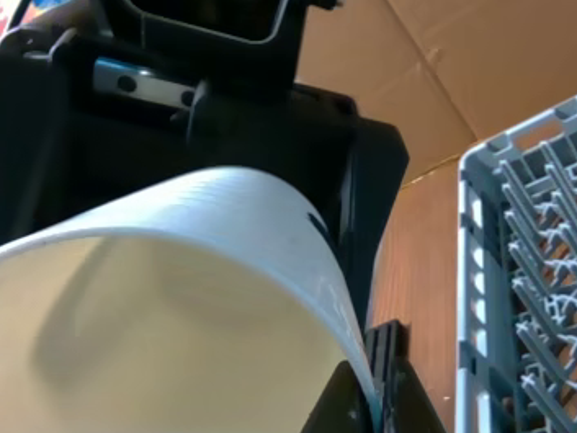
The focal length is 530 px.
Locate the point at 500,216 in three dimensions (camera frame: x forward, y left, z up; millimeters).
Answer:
(637, -267, 0)

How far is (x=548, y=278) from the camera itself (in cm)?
54.8

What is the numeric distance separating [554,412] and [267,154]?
38.4 cm

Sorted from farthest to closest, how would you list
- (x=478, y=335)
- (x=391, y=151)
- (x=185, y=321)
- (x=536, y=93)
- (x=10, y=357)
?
1. (x=536, y=93)
2. (x=478, y=335)
3. (x=391, y=151)
4. (x=185, y=321)
5. (x=10, y=357)

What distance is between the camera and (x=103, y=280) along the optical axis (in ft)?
0.391

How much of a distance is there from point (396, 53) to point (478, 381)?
1.825ft

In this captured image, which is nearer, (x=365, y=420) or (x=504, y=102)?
(x=365, y=420)

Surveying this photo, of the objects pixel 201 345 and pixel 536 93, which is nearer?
pixel 201 345

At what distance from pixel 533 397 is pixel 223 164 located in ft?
1.274

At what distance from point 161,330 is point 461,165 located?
599mm

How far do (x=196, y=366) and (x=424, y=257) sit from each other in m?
0.668

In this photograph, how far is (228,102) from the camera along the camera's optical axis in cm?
16.7

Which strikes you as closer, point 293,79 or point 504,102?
point 293,79

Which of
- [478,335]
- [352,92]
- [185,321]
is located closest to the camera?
[185,321]

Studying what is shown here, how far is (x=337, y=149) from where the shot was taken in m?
0.176

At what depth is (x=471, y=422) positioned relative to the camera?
39.7 cm

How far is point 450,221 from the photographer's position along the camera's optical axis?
0.779 metres

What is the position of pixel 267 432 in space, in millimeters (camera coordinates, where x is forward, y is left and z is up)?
(125, 4, -50)

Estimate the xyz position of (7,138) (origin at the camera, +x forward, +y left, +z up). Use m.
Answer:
(0.142, 0.068, 0.019)

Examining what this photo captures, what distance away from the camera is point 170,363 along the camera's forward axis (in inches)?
5.02

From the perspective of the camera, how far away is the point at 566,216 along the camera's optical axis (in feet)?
1.777

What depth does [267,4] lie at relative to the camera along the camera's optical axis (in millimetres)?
154
